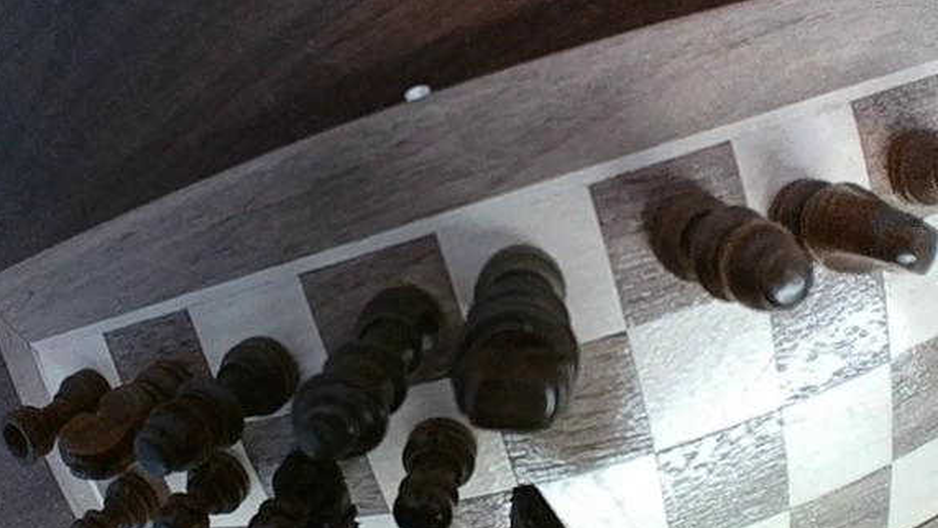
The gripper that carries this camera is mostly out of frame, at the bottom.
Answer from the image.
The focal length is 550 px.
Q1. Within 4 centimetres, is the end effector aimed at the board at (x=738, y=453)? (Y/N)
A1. N

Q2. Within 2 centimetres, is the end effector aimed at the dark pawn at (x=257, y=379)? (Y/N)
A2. N

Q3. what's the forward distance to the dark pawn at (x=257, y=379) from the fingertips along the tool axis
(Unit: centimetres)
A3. 1.9

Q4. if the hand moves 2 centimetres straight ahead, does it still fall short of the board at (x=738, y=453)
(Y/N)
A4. N

